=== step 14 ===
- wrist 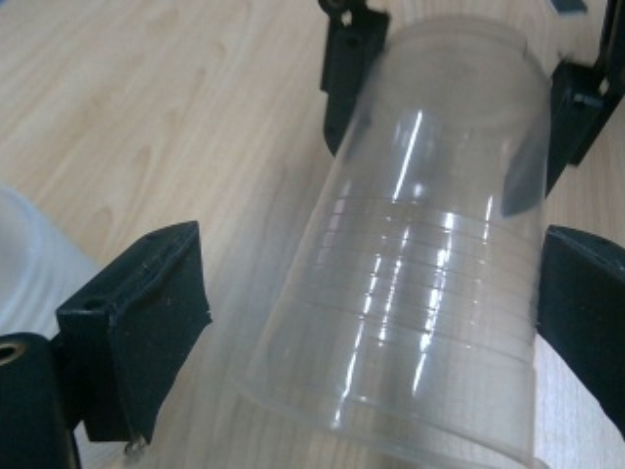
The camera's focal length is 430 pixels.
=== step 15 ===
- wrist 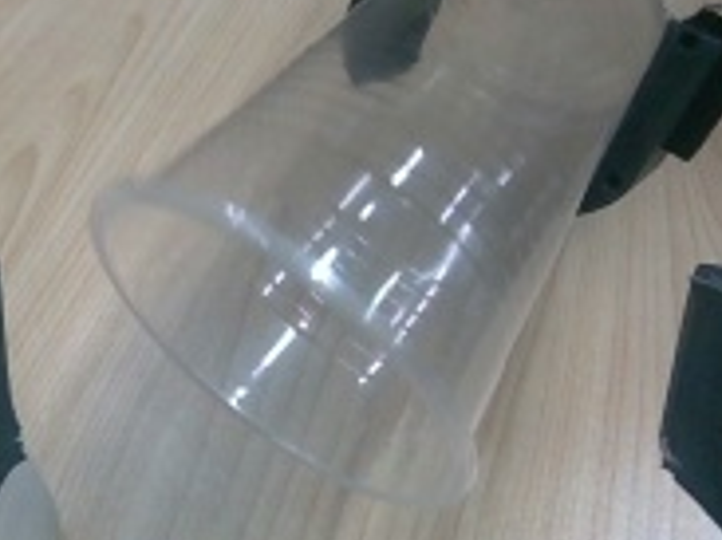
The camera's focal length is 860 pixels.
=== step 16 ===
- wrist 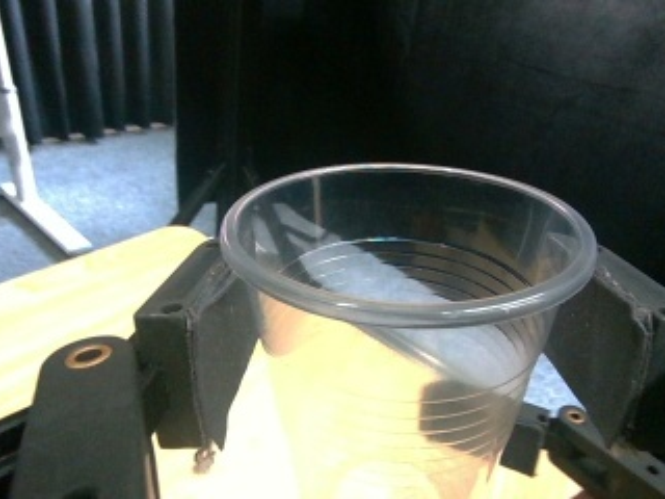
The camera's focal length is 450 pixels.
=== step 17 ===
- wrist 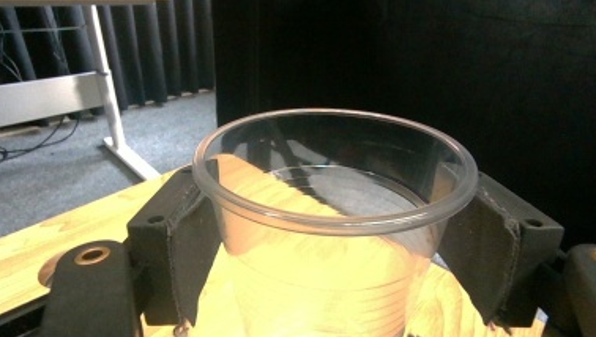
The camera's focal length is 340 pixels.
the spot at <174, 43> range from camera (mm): 2139
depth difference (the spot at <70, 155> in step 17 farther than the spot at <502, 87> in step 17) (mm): 702
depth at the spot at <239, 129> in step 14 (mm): 273
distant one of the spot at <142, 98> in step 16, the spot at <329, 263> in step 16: spot at <142, 98> in step 16
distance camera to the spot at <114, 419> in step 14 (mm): 69
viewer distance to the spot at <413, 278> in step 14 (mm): 88
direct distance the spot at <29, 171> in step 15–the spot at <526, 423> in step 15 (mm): 178
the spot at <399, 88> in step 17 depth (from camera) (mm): 1133
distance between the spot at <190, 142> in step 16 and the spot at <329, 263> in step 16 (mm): 1321
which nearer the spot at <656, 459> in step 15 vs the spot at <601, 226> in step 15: spot at <656, 459> in step 15
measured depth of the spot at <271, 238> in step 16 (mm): 107
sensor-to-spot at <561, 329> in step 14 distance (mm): 87
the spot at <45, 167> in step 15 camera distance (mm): 280
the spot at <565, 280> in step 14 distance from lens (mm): 85
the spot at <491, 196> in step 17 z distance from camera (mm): 82
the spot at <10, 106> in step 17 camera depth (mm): 1305
